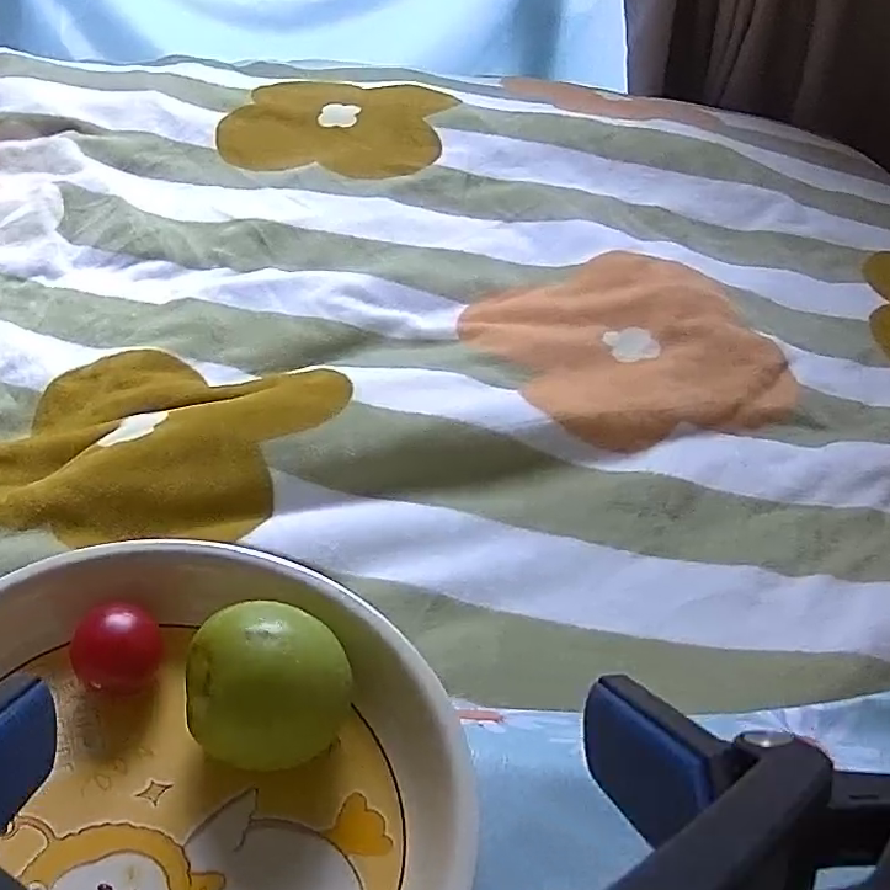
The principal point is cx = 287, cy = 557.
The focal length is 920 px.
Q1. Can you work out the 3D position of the green apple relative to the camera? Please use x right, y down, z forward and give the numbers in cm.
A1. -1.2, 6.3, 26.7

